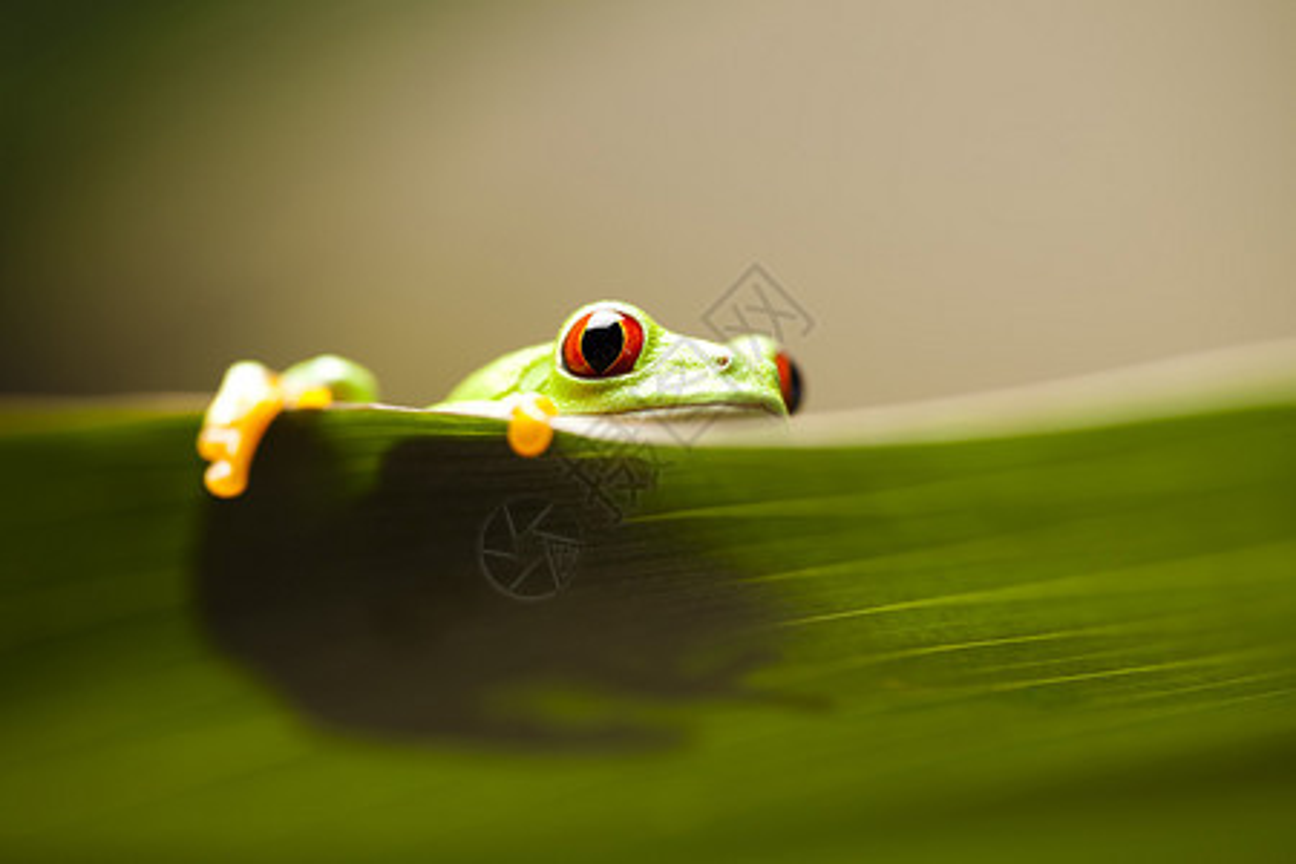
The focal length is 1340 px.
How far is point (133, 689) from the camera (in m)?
0.07
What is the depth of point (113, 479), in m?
0.07
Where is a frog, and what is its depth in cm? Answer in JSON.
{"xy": [528, 387], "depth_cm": 12.5}
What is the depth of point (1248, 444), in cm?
6.9
